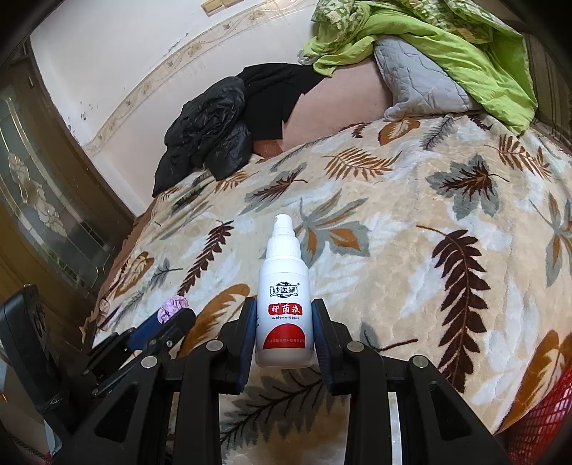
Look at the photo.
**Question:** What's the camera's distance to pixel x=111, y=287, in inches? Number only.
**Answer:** 18.1

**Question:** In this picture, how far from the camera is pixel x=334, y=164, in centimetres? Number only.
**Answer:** 41.4

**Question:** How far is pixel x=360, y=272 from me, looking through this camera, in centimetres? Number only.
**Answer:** 22.1

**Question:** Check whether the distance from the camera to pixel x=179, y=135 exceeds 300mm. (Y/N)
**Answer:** Y

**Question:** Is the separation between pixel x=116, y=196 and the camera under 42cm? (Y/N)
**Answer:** N

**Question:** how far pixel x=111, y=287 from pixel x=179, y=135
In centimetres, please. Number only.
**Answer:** 55.7

